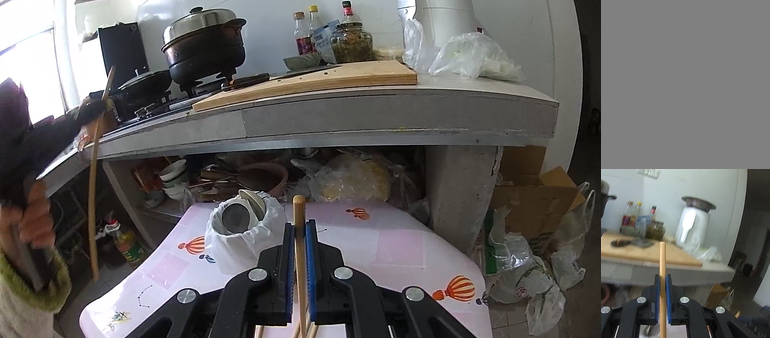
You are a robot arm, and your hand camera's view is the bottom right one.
**Question:** Estimate the distance between the camera and the point at (743, 236). (Unit: cm)
**Answer:** Approximately 436.9 centimeters.

**Question:** So how far away from us is the wooden chopstick at (662, 261) in this picture? (Unit: cm)
**Answer:** Approximately 13.2 centimeters.

**Question:** How far is the point at (689, 191) from where the picture was taken? (Unit: cm)
**Answer:** Approximately 93.9 centimeters.

